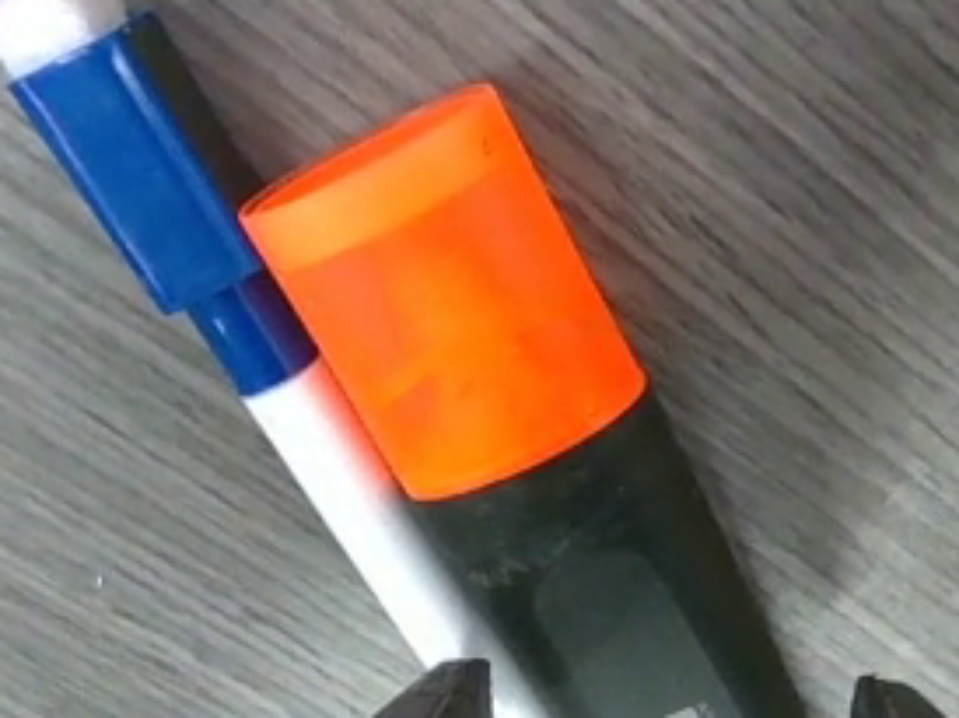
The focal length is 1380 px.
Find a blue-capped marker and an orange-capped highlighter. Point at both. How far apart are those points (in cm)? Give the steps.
Blue-capped marker: at (99, 78), depth ≈ 11.9 cm
Orange-capped highlighter: at (425, 257), depth ≈ 12.2 cm
Difference in the image plane ≈ 3.2 cm
Depth difference = 12.2 − 11.9 = 0.3 cm
Total distance = √(difference in the image plane² + depth difference²) = √(3.2² + 0.3²) = 3.2 cm
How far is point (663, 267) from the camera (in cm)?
14.1
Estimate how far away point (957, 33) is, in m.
0.132
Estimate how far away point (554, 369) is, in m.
0.130
